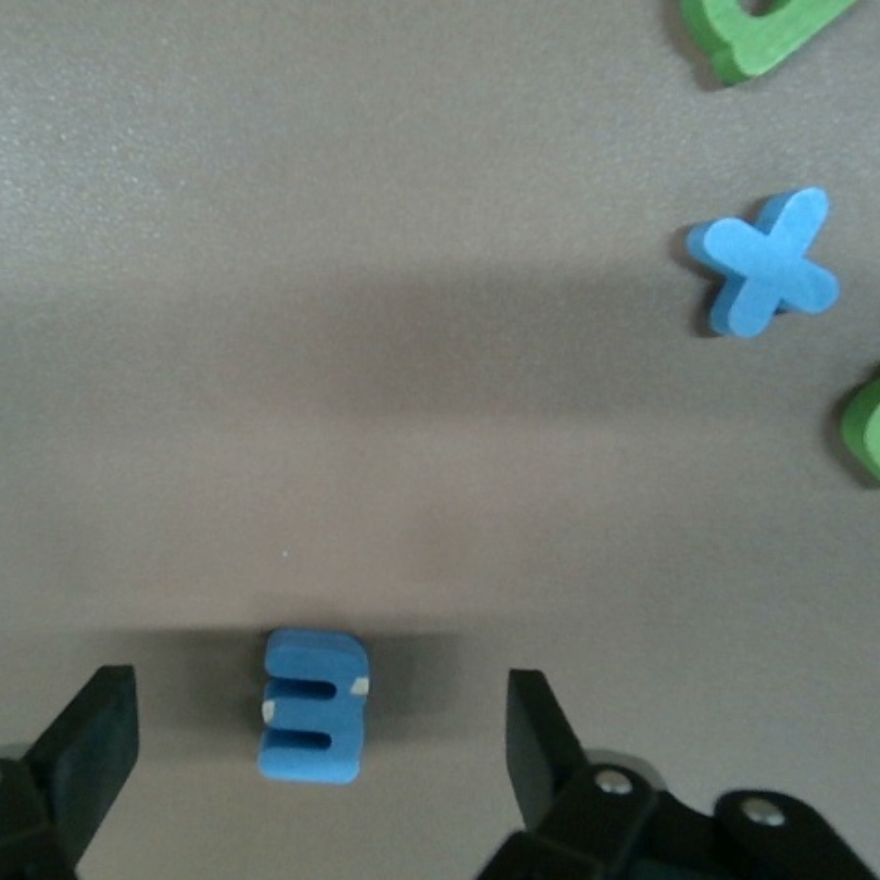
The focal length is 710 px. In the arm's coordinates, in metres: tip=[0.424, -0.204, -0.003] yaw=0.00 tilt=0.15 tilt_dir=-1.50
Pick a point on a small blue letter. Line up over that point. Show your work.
Small blue letter: at (316, 704)
Going straight down, the gripper lands at: (320, 716)
Offset right in the picture ≈ -0.001 m
Offset up in the picture ≈ 0.003 m
Picture right, in the arm's axes = (cos(yaw), sin(yaw)) = (cos(0.00), sin(0.00)) = (1.000, 0.000)
Picture up, in the arm's axes = (-sin(yaw), cos(yaw)) = (0.000, 1.000)
Move = offset right × picture right + offset up × picture up = -0.001 × (1.000, 0.000) + 0.003 × (0.000, 1.000) = (-0.001, 0.003) m
Goal = tip + move = (0.424, -0.204) + (-0.001, 0.003) = (0.423, -0.201) m
Distance to move = √((-0.001)² + 0.003²) = 0.003 m
Lined up before moving (within 0.02 m)? 0.003 < 0.02, so yes
